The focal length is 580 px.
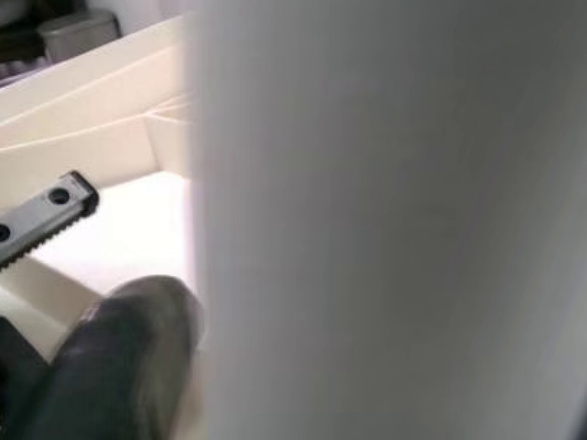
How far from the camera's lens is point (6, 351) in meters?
0.13

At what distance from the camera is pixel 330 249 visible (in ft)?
0.20

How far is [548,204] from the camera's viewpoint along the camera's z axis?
0.193 feet

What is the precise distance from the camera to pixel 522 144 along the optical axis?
0.06 metres

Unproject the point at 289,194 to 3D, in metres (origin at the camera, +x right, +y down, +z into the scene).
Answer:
(0.000, -0.003, 0.062)

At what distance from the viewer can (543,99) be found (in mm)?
54

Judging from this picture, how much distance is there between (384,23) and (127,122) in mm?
317

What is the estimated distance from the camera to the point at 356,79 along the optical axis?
0.178 feet

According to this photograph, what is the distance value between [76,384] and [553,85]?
2.19 inches

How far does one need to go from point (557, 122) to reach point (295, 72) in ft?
0.08

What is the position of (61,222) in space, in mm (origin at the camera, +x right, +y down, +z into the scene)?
(-63, 1, 155)

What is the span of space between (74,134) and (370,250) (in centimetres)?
31.3

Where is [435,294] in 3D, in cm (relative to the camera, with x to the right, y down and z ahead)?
(1.5, 0.8, 6.1)

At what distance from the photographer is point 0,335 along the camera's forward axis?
0.437 ft

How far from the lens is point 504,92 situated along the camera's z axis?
53mm

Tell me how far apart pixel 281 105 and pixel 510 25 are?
2.2 centimetres

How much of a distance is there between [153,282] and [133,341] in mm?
17

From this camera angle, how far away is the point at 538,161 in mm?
57
